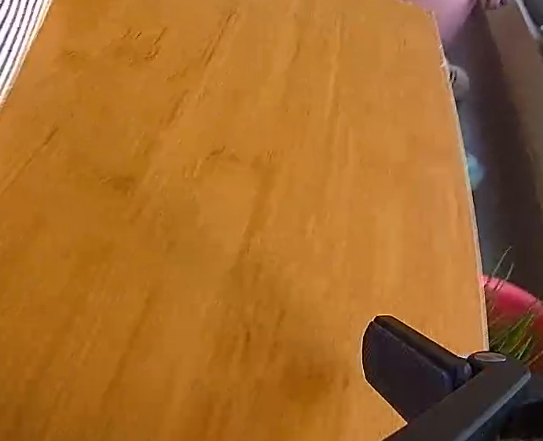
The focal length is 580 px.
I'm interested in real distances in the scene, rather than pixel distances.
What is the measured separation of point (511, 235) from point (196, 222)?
920 mm

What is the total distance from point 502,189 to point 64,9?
0.981 m

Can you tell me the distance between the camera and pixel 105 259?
181 millimetres

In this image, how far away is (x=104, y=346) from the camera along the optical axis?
16.0cm

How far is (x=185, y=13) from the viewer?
0.303 metres

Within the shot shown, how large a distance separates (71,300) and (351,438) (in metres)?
0.092

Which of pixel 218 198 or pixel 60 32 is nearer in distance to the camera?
pixel 218 198

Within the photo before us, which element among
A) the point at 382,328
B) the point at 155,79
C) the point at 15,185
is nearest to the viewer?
the point at 382,328

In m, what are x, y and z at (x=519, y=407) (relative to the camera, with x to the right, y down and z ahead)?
(0.040, 0.030, 0.084)

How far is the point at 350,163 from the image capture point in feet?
0.798

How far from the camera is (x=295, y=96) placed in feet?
0.881

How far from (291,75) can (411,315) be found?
0.139 m

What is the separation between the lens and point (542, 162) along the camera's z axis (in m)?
1.060

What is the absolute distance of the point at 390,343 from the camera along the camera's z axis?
11.8cm

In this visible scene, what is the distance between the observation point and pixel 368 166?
0.244 metres

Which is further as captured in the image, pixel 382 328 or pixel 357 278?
pixel 357 278

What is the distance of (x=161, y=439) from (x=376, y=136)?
0.549ft

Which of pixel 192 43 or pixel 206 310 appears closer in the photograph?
pixel 206 310

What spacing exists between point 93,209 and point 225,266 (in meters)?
0.049

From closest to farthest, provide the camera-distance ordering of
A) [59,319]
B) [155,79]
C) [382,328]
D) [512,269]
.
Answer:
[382,328]
[59,319]
[155,79]
[512,269]

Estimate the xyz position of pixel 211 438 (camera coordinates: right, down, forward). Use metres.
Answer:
(-0.014, 0.058, 0.149)

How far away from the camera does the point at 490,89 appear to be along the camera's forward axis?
4.370 feet

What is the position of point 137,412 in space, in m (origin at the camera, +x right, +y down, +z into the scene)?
(-0.035, 0.052, 0.149)
